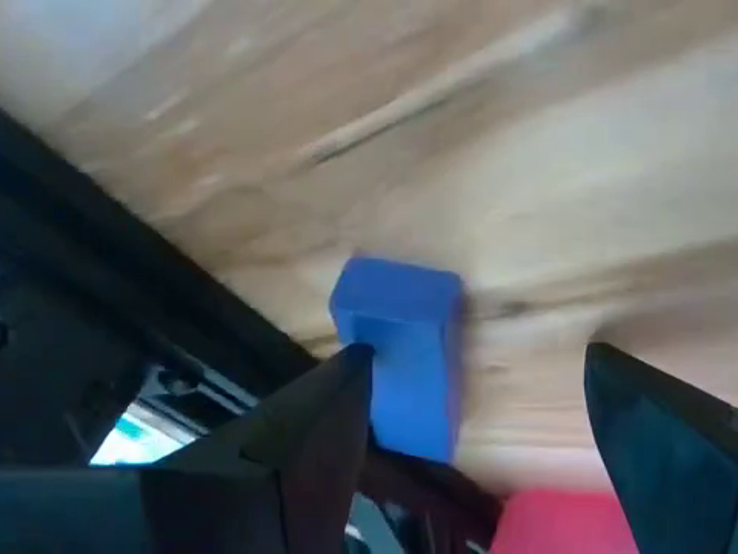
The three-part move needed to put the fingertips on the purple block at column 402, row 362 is 2 cm left, 0 cm up and 0 cm back.
